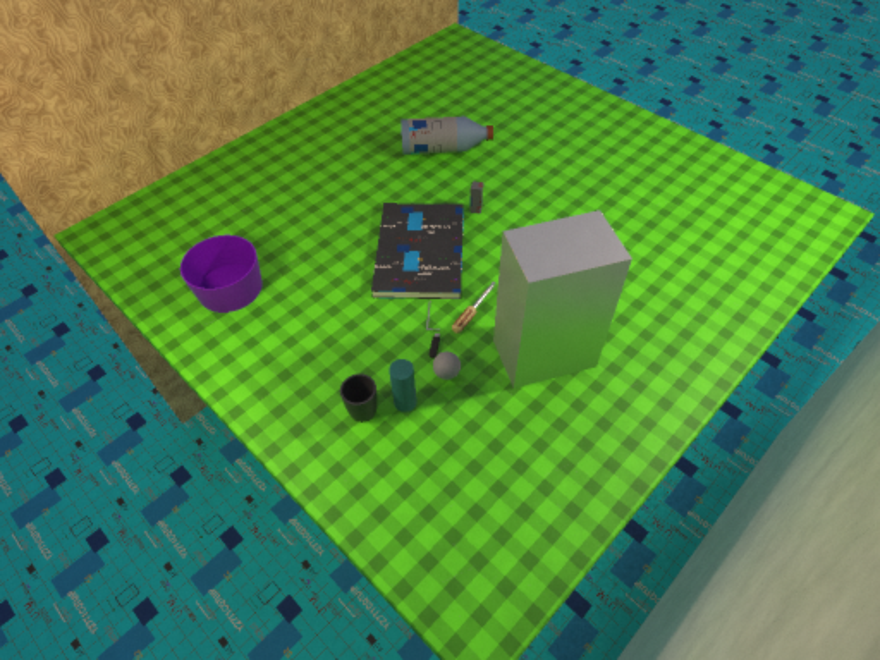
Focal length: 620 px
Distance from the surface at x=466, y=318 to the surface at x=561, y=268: 27.2 cm
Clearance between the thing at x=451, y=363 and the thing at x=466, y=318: 5.5 cm
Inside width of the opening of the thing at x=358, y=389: 4.5 cm
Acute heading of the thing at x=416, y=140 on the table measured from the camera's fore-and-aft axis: 88 degrees
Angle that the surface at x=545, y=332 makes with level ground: 90 degrees
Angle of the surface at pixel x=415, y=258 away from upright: 90 degrees
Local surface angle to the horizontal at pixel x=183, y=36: 90 degrees
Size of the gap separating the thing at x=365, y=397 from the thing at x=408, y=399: 2.1 cm
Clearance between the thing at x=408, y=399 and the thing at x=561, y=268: 14.7 cm
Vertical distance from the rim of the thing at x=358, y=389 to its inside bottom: 5.8 cm
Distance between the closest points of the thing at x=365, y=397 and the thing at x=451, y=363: 9.6 cm
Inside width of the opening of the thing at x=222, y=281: 12.0 cm
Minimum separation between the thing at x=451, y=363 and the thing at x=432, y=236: 13.0 cm
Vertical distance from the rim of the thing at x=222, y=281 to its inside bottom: 6.3 cm
